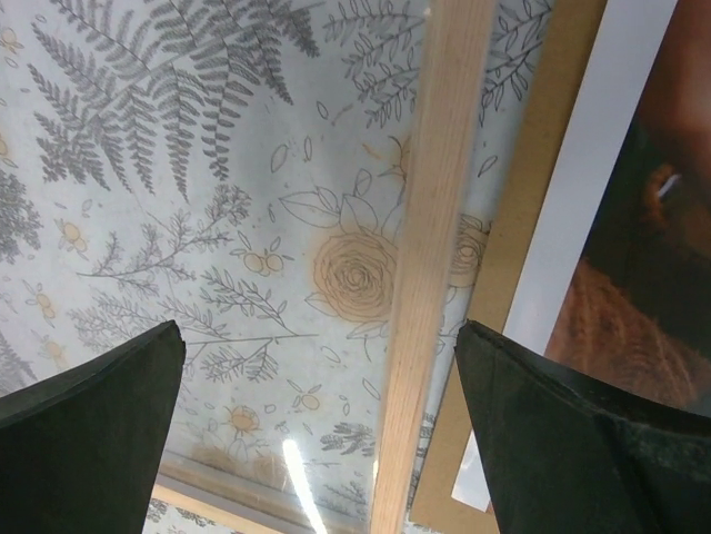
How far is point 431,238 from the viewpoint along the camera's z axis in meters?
0.18

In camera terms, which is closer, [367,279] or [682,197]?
[682,197]

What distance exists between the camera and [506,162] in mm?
161

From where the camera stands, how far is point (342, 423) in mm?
236

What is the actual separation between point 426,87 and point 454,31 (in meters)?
0.02

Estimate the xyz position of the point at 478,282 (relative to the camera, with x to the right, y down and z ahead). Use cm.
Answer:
(4.4, 0.6, 17.9)

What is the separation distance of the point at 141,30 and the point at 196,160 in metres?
0.05

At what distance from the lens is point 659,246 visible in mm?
156

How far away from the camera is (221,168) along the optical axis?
194 mm

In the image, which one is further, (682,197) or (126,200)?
(126,200)

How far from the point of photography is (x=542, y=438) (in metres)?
0.09

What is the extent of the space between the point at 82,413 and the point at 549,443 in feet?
0.28

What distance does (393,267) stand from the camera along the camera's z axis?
0.19 metres

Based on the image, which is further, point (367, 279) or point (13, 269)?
point (13, 269)

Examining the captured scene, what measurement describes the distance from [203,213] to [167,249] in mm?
31

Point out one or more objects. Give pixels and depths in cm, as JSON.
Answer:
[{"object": "board", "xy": [512, 223], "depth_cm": 16.7}]

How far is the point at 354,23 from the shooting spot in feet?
0.52

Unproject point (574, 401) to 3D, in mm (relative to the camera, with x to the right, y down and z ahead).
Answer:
(38, 23, 85)
